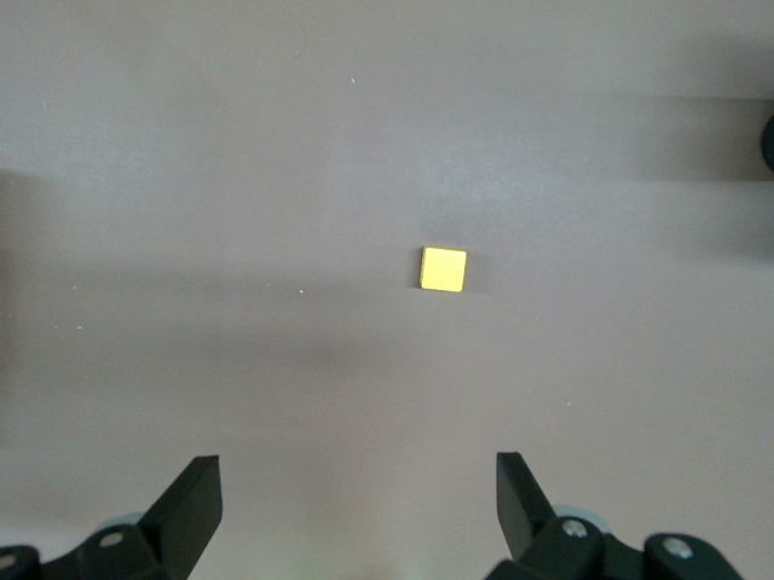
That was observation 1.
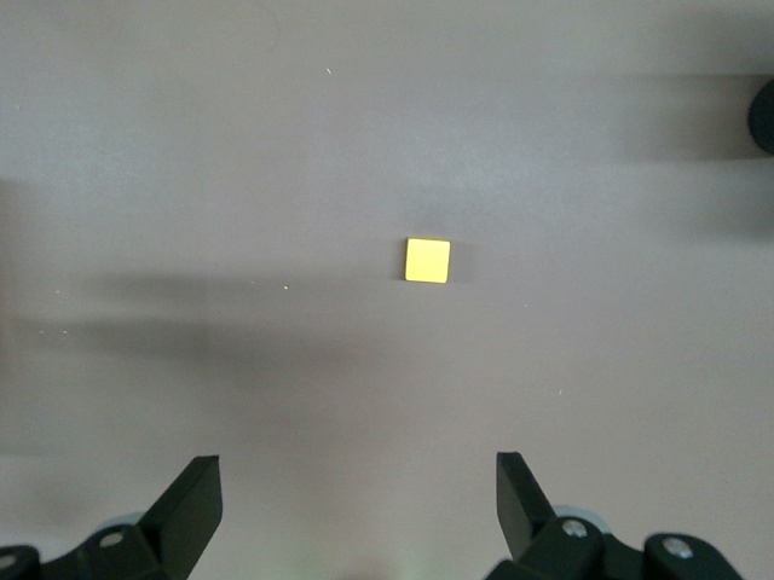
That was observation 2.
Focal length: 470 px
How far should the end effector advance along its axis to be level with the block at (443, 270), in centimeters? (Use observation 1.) 41.1
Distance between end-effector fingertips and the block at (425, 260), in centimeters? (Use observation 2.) 41.0
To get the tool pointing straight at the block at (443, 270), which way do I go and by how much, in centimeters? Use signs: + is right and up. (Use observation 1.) [+7.9, +3.9]
